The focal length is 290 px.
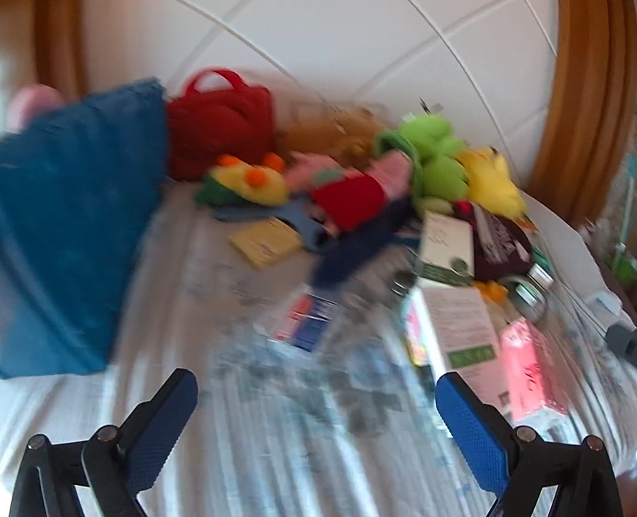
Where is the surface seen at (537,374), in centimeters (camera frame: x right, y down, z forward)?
(22.5, 11.0, 21.3)

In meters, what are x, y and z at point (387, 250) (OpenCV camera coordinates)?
(0.117, -0.014, 0.483)

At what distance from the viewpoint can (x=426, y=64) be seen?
0.663 metres

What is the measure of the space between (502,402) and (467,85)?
0.879 metres

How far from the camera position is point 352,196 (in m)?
0.471

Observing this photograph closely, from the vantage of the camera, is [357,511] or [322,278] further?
[322,278]

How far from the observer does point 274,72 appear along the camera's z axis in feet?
2.192

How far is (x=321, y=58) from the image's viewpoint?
65.5 cm

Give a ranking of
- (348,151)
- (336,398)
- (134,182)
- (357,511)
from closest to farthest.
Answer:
1. (357,511)
2. (336,398)
3. (134,182)
4. (348,151)

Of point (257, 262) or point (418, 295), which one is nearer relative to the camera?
point (418, 295)

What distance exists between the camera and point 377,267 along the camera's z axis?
1.479 ft

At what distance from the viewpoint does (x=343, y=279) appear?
428mm

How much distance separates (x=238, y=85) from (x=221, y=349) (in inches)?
23.87

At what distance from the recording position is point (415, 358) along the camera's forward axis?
1.013ft

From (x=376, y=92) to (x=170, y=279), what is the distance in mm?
720

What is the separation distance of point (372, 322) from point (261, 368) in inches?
6.06

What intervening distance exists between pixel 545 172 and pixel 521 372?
0.901 metres

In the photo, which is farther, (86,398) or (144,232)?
(144,232)

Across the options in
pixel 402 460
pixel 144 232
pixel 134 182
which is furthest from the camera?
pixel 144 232

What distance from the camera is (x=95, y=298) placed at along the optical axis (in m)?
0.241

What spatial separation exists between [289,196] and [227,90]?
32.4 cm

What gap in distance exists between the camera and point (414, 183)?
0.494 metres

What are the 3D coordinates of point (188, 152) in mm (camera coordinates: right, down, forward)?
(-318, -272, 632)
